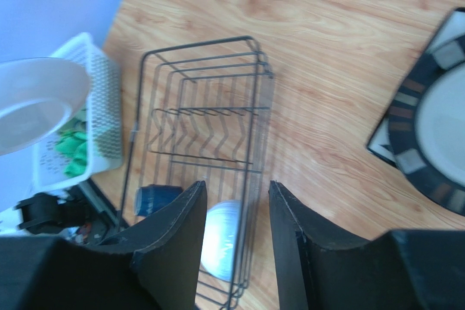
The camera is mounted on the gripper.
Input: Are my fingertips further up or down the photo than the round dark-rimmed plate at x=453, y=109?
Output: In the photo, the fingertips appear further down.
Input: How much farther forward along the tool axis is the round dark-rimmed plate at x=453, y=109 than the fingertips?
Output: Looks like 0.183 metres.
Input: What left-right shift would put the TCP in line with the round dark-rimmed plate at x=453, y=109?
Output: 0.272 metres right, more or less.
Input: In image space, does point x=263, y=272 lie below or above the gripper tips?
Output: Point x=263, y=272 appears below the gripper tips in the photo.
